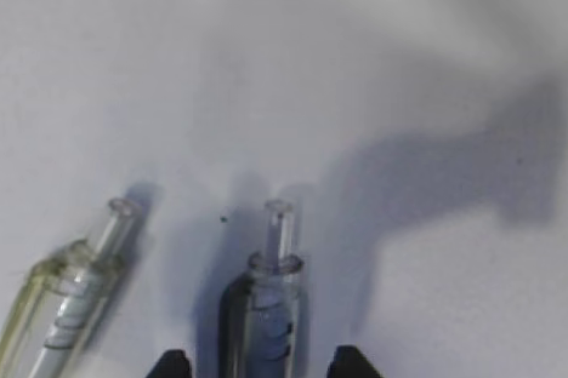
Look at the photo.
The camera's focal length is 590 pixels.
Operator: Which way, up or down in its own camera frame, should the end effector shift to point directly at the grey pen @ column 260, row 303?
1: down
2: up
Robot: 2
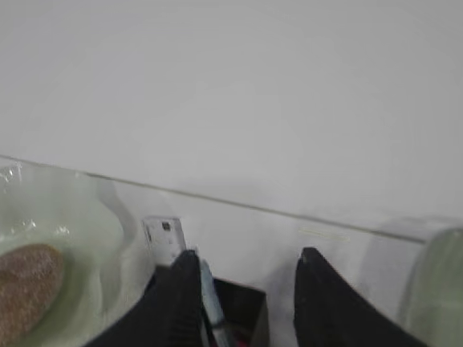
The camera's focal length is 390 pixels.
Operator: Which way, up or down in its own camera frame, should the end effector shift to point directly at the grey pen @ column 226, row 343?
1: down
2: up
Robot: 1
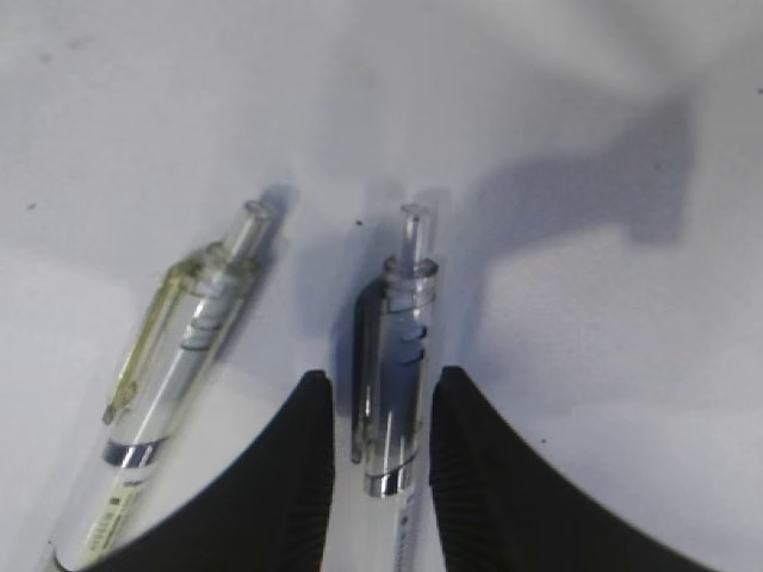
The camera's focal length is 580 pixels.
Operator: Which way, up or down in its own camera frame, should the end effector shift to point directly at the pen @ column 194, row 309?
1: up
2: down
Robot: 1
